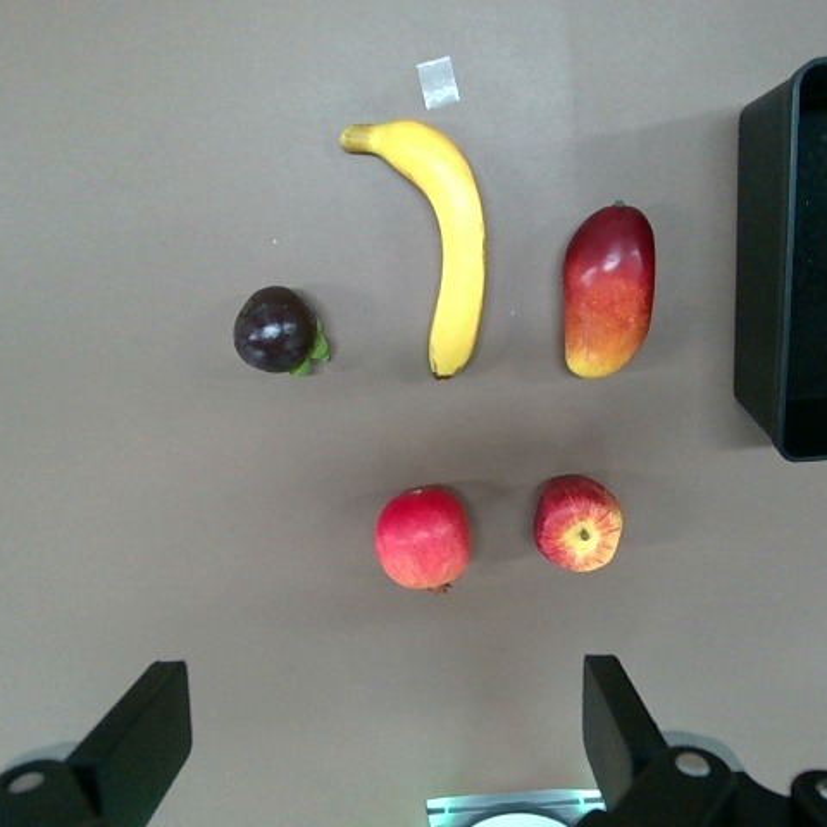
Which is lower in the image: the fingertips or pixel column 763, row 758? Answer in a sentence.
Pixel column 763, row 758 is lower in the image.

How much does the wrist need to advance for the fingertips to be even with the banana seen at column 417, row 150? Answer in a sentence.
Along the tool axis, the banana seen at column 417, row 150 sits beyond the tool tip by 29.9 centimetres.

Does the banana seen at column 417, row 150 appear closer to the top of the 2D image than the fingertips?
Yes.

